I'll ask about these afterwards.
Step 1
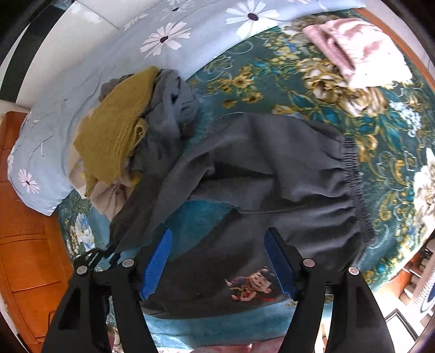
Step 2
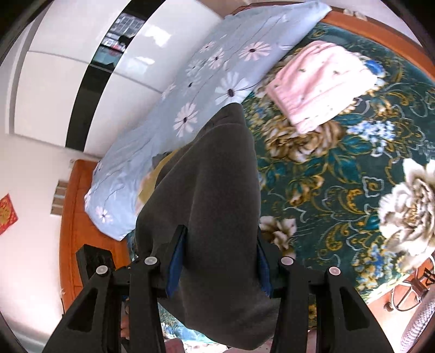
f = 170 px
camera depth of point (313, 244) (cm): 33
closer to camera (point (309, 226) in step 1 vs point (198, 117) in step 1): point (309, 226) in step 1
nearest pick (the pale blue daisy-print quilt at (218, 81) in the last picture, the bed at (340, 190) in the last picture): bed
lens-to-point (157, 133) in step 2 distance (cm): 100
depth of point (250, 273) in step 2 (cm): 8
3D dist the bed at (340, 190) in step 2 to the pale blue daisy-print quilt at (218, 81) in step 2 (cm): 63
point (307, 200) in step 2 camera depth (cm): 36
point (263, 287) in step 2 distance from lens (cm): 7
